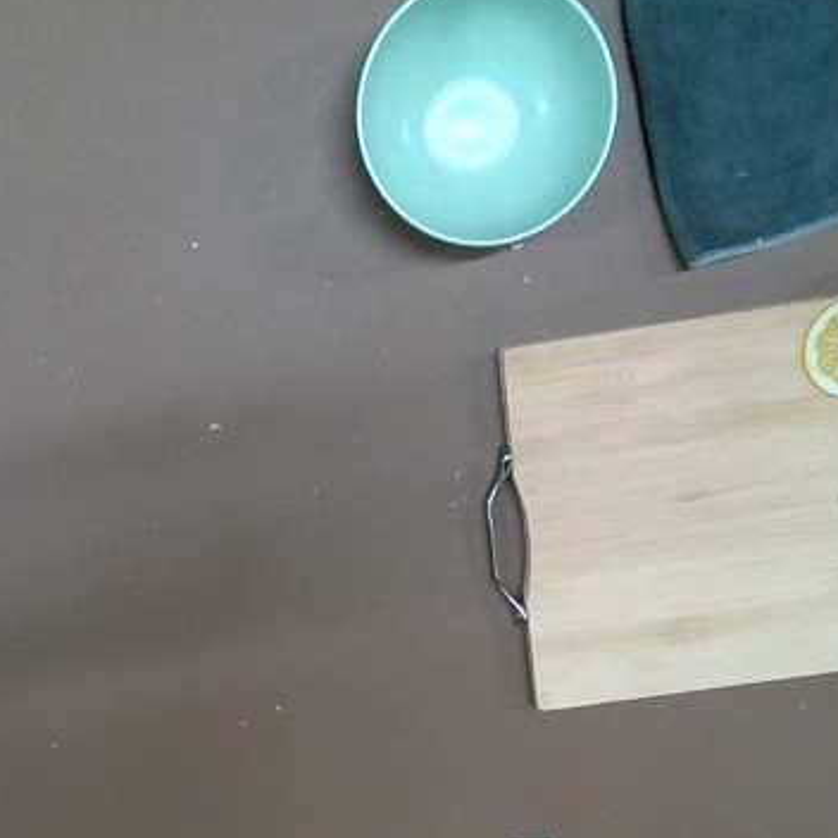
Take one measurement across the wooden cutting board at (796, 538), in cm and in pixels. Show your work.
Actual size ≈ 23.4 cm
Opposite edges: (766, 309), (814, 672)
Size in the image = √((814 − 766)² + (672 − 309)²) = 366 px
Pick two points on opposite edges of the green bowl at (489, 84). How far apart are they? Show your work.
Actual size ≈ 13.1 cm
Opposite edges: (358, 107), (615, 107)
Size in the image = 615 − 358 = 257 px
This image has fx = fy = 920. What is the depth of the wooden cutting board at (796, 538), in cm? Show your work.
Depth = focal length × actual size ÷ size in the image = 920 × 23.4 ÷ 366 = 58.8 cm
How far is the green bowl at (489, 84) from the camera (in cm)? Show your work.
Depth = focal length × actual size ÷ size in the image = 920 × 13.1 ÷ 257 = 46.9 cm
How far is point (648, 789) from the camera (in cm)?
62.2
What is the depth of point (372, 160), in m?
0.481
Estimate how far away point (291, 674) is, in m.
0.609
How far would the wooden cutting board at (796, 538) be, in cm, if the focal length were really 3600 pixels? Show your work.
Depth = focal length × actual size ÷ size in the image = 3600 × 23.4 ÷ 366 = 230.2 cm
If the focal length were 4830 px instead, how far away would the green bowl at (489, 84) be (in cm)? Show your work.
Depth = focal length × actual size ÷ size in the image = 4830 × 13.1 ÷ 257 = 246.2 cm
